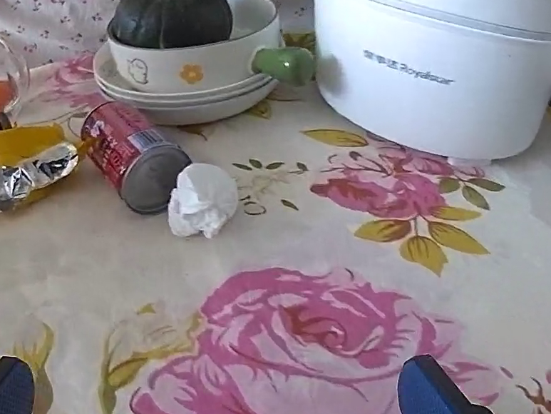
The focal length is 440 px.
How should the dark green squash seen at (172, 15) be displaced, using the camera's left/right, up/down and forward/back directions, so that it sits where the yellow foil wrapper seen at (19, 172) is?
=> left 10.5 centimetres, down 12.5 centimetres, back 2.1 centimetres
Toward the white pot seen at (436, 38): must the dark green squash shift left or right in the frame?
=> right
To put the crumpled white tissue where the white pot seen at (436, 38) is, should it go right or left in the photo?
=> right
Tell me whether the yellow foil wrapper needs to go down or up in the image to reach the bowl seen at (207, 58).
=> up
The bowl seen at (207, 58) is the target. Which way does the yellow foil wrapper have to move in the image to reach it, right or left?
=> right
in the photo, does the crumpled white tissue have to go down or up to get to the bowl seen at (207, 58)?
=> up
in the photo, does the yellow foil wrapper have to go down or up to get to the white pot seen at (436, 38)?
=> up
